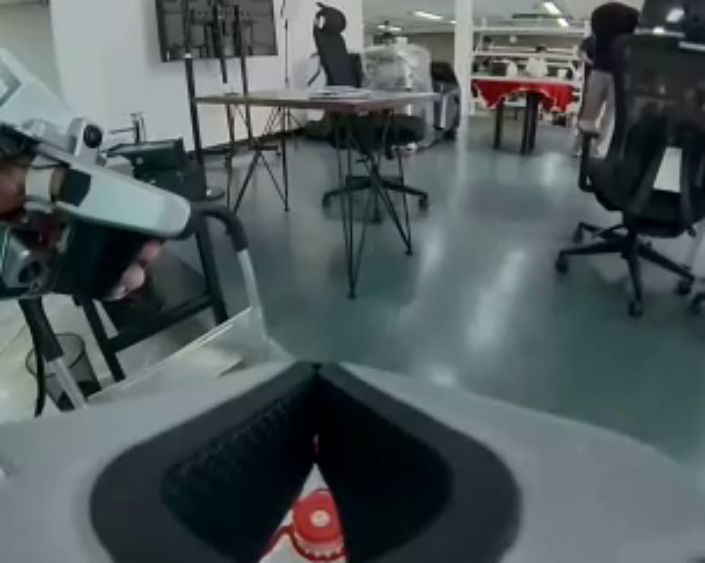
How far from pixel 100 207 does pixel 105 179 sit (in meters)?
0.016

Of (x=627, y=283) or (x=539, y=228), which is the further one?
(x=539, y=228)

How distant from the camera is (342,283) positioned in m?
1.466

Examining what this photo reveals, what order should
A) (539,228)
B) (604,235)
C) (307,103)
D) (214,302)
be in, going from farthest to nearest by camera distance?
(539,228) > (604,235) > (214,302) > (307,103)

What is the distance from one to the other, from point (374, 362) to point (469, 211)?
131.8 centimetres

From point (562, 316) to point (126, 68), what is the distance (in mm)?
3327

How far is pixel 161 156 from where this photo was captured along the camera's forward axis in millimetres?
993

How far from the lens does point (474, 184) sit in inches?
98.30

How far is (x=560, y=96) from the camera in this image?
2.700m

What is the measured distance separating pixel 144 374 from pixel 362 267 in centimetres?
101.9

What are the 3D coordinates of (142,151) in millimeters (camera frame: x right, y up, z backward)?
(-690, 399, -969)

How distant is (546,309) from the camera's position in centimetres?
130.5

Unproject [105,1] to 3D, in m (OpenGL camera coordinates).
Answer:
(-1.919, 2.067, -1.733)

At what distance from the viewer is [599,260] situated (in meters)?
1.563

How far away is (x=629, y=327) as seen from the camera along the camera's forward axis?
3.852ft

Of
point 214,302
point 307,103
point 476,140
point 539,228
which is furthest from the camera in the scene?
point 476,140

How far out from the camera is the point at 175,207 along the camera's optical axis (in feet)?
0.596

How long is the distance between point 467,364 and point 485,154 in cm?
277.1

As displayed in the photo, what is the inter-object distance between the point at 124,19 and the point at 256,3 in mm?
1279

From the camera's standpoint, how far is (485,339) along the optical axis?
119.0 cm

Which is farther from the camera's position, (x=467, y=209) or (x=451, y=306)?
(x=467, y=209)

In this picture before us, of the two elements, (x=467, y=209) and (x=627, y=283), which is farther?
(x=467, y=209)

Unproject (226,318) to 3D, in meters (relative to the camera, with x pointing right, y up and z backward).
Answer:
(-0.496, -0.160, -1.363)
